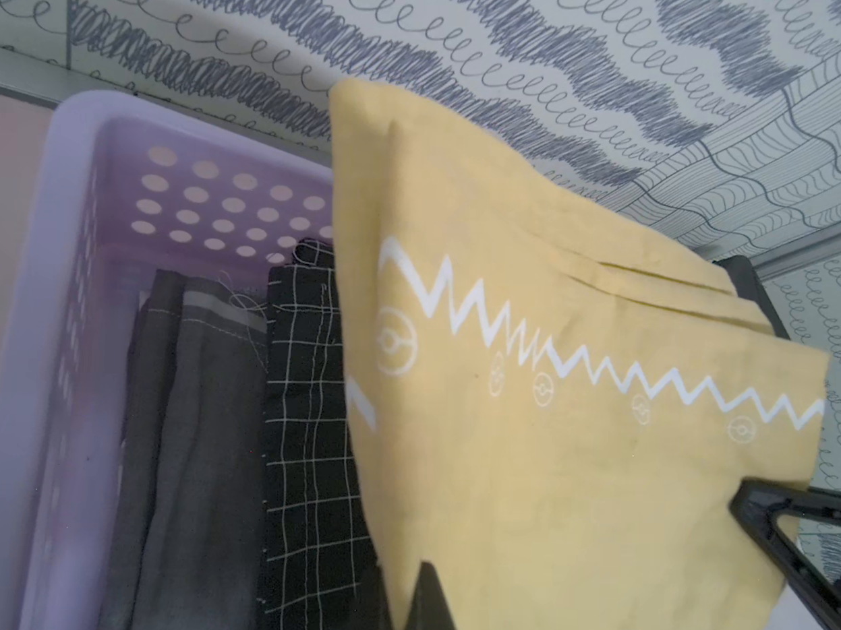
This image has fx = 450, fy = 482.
gripper centering move for the basket seen at <52, 361> - 88 millimetres left and 31 millimetres up.
axial distance tip to the yellow pillowcase seen at <562, 465> - 61 millimetres.
lateral gap from the jaws to the yellow pillowcase seen at <562, 465> - 57 millimetres right.
forward gap from fingertips along the gripper's axis to the basket seen at <52, 361> - 38 millimetres.
